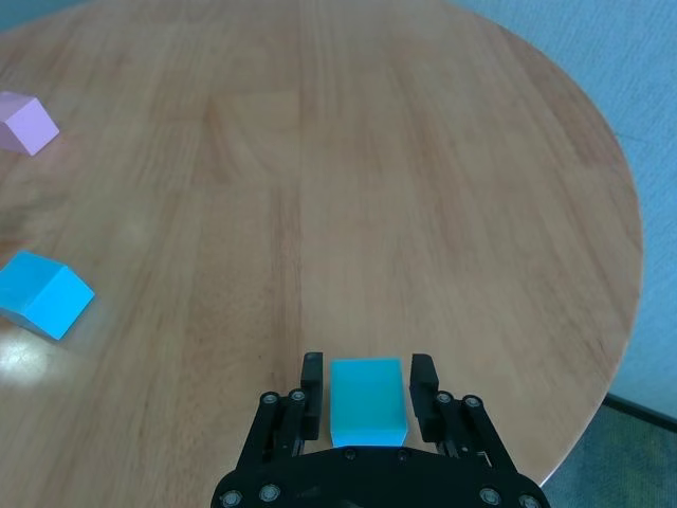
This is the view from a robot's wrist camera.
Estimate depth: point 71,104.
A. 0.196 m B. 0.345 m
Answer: B
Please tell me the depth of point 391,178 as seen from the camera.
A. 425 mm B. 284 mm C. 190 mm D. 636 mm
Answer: B
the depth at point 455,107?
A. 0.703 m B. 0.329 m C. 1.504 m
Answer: B
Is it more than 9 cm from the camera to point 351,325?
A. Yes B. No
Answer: A
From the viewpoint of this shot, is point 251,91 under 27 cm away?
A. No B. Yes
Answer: A
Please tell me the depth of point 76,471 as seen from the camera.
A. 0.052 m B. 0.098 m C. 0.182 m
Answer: C
